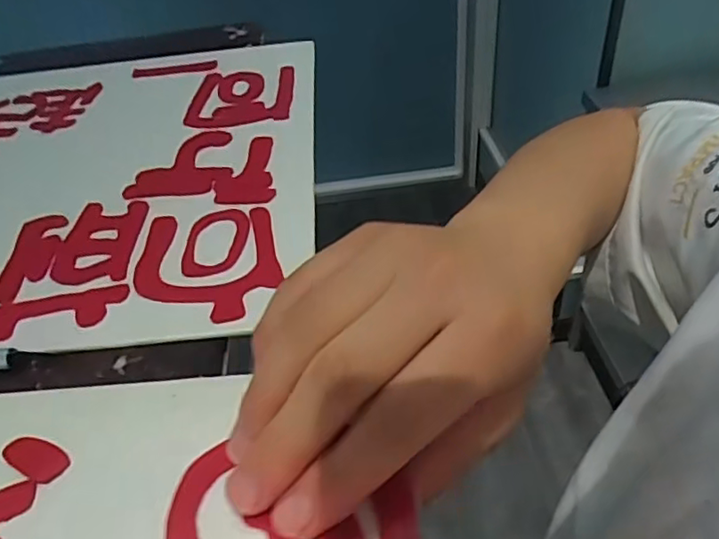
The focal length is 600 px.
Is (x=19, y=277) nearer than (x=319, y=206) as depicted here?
Yes

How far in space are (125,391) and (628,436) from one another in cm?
21.0

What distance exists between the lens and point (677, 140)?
13.04 inches

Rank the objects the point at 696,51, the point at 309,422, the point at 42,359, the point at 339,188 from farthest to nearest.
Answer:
the point at 339,188 > the point at 696,51 > the point at 42,359 > the point at 309,422

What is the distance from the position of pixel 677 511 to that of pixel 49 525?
7.92 inches

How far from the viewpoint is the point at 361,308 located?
0.179 metres

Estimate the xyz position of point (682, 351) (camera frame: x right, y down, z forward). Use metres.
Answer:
(0.133, 0.034, 0.252)

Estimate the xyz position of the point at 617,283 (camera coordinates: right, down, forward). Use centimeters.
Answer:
(14.3, 0.8, 34.0)

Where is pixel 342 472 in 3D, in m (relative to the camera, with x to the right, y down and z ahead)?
(-0.005, 0.055, 0.161)

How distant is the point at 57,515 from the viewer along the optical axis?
17.7 centimetres

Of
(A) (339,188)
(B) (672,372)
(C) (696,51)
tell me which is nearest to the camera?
(B) (672,372)

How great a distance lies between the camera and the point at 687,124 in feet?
1.120

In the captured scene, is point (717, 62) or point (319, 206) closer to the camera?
point (717, 62)

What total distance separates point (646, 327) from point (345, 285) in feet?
0.747

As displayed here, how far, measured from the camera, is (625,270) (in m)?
0.333

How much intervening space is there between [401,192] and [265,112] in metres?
2.041

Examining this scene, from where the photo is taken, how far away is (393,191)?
2387mm

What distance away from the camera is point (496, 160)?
2.541m

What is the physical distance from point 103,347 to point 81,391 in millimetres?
22

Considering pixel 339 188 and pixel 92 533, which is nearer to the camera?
pixel 92 533

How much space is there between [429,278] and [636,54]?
146.2 centimetres

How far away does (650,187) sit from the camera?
0.323 m

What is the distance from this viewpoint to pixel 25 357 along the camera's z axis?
227 millimetres
